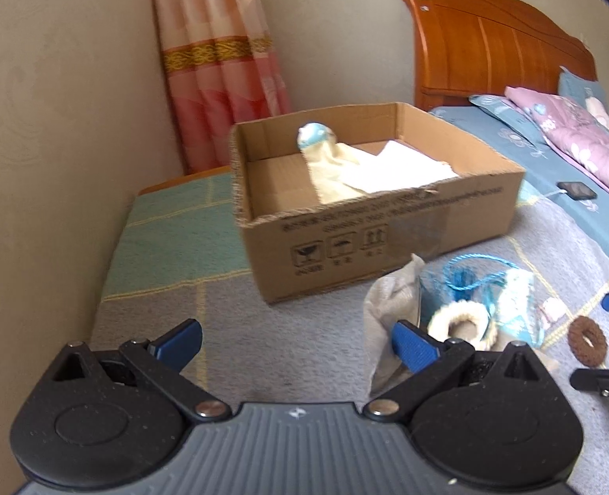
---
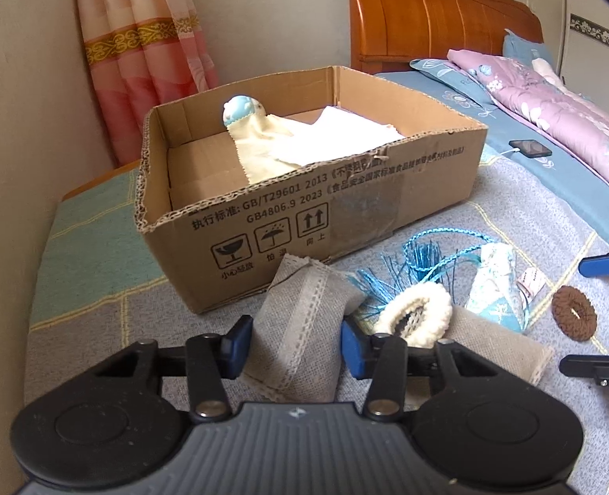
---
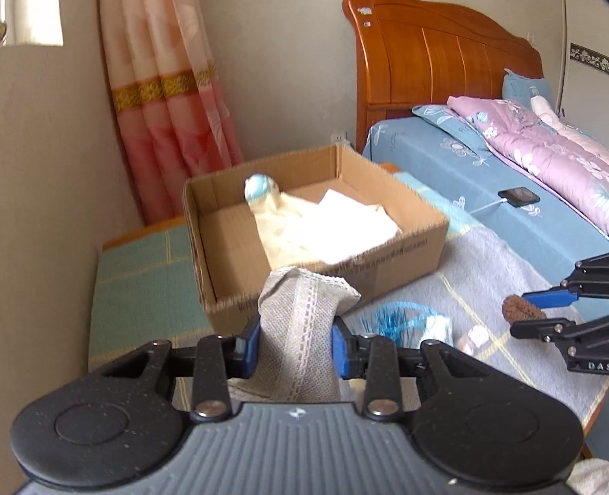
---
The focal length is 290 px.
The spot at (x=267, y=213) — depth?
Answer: About 39.5 cm
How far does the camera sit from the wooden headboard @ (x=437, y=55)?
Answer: About 105.3 cm
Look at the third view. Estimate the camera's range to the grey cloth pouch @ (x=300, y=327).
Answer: About 13.4 cm
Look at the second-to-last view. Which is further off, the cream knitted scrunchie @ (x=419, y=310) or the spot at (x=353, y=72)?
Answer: The spot at (x=353, y=72)
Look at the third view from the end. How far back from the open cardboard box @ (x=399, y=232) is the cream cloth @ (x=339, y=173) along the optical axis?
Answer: About 12.3 cm
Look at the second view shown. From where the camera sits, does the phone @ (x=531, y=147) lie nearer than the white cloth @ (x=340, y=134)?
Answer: No
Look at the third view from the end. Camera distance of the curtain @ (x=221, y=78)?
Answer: About 63.7 cm
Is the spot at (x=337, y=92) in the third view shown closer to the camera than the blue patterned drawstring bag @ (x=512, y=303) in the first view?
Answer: No
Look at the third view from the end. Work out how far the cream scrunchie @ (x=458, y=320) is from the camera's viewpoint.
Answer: About 16.3 cm
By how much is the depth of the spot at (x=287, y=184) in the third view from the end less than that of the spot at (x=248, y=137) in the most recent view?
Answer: 81.9 cm
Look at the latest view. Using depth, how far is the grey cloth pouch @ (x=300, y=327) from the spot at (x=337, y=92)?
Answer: About 127.5 cm
